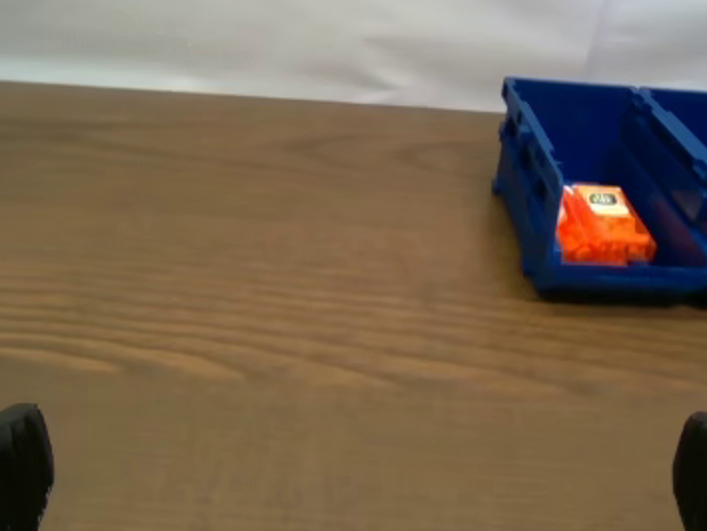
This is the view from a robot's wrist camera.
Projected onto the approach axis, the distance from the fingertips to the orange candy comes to 271mm.
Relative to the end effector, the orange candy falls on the right.
